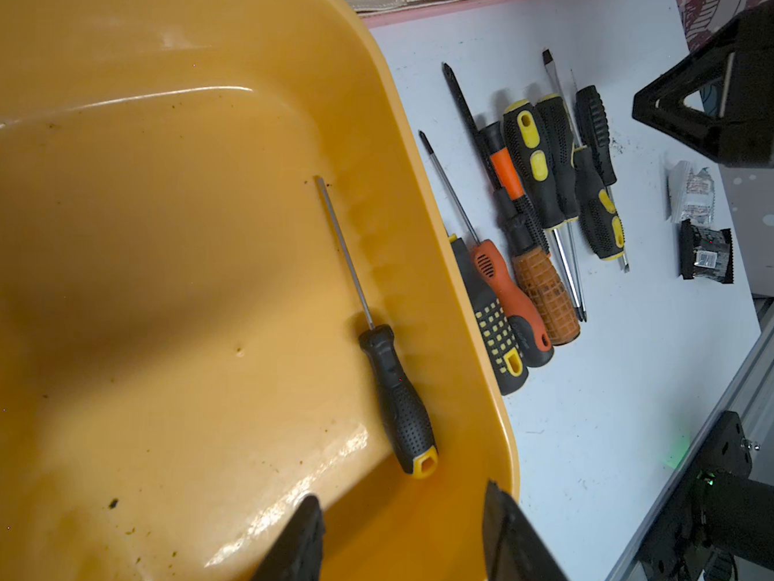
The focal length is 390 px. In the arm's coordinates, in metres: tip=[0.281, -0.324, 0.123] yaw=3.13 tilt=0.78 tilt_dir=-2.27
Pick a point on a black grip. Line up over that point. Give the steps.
Black grip: at (551, 106)
Where the gripper would land: (287, 426)
Error right in the picture ≈ 0.167 m
Error up in the picture ≈ 0.185 m
Picture right, in the arm's axes = (cos(yaw), sin(yaw)) = (cos(3.13), sin(3.13)) = (-1.000, 0.012)
Picture up, in the arm's axes = (-sin(yaw), cos(yaw)) = (-0.012, -1.000)
Move = error right × picture right + error up × picture up = 0.167 × (-1.000, 0.012) + 0.185 × (-0.012, -1.000) = (-0.169, -0.183) m
Goal = tip + move = (0.281, -0.324) + (-0.169, -0.183) = (0.112, -0.507) m
Length of the move = √((-0.169)² + (-0.183)²) = 0.249 m
Lined up before the move (within 0.02 m)? 0.249 ≥ 0.02, so no
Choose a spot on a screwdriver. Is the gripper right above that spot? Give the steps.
Screwdriver: at (404, 415)
Where the gripper would land: (287, 426)
Error right in the picture ≈ 0.053 m
Error up in the picture ≈ 0.003 m
Picture right, in the arm's axes = (cos(yaw), sin(yaw)) = (cos(3.13), sin(3.13)) = (-1.000, 0.012)
Picture up, in the arm's axes = (-sin(yaw), cos(yaw)) = (-0.012, -1.000)
Move = error right × picture right + error up × picture up = 0.053 × (-1.000, 0.012) + 0.003 × (-0.012, -1.000) = (-0.053, -0.002) m
Goal = tip + move = (0.281, -0.324) + (-0.053, -0.002) = (0.228, -0.326) m
Length of the move = √((-0.053)² + (-0.002)²) = 0.053 m
Lined up (within 0.02 m)? 0.053 ≥ 0.02, so no
